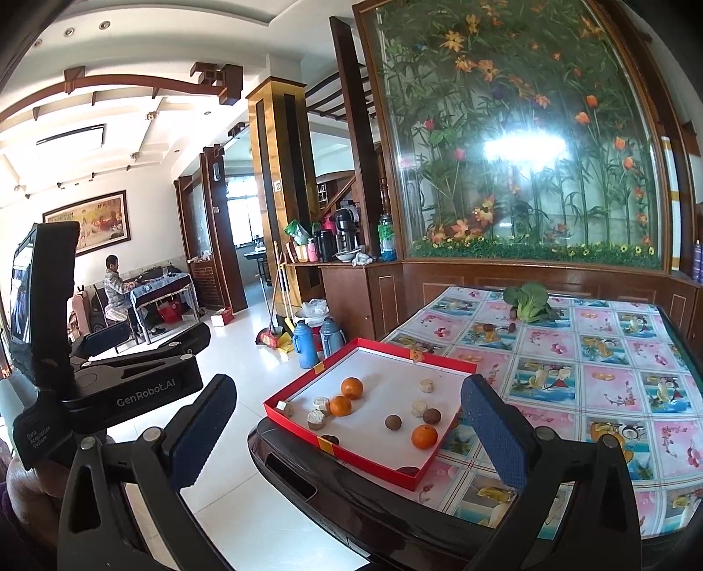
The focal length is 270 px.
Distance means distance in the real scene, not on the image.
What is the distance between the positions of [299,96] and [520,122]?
204.6 cm

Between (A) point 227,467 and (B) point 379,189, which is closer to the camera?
(A) point 227,467

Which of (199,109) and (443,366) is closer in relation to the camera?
(443,366)

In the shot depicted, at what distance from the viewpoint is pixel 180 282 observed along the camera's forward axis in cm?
323.3

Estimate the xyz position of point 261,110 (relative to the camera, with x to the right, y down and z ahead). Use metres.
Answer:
(-0.834, -1.795, 2.045)

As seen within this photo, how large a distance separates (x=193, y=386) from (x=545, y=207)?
1.674 m

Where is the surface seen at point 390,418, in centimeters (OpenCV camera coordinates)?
(5.9, 16.8, 34.7)

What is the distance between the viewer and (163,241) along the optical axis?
13.469ft

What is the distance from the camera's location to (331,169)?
5799 mm

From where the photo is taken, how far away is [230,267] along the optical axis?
3630 mm

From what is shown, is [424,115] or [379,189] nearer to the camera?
[424,115]

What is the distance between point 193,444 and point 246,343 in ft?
9.071

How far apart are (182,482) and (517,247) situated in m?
1.685

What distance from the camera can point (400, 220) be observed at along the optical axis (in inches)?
67.35

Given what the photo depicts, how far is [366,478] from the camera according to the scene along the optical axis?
10.68 inches

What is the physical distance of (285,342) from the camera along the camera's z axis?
8.035ft

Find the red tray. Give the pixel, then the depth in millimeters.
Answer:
(443,362), 469 millimeters

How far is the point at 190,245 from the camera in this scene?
170.22 inches
